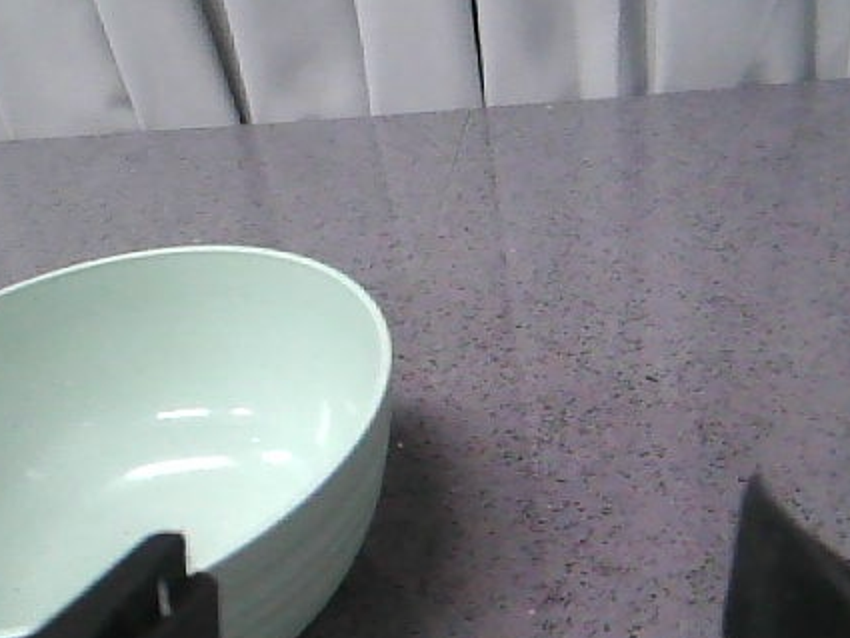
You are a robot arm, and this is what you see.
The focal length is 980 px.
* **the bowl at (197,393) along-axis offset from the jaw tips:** 279 mm
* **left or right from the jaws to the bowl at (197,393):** left
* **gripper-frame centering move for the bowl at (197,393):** 110 mm to the left / 101 mm down
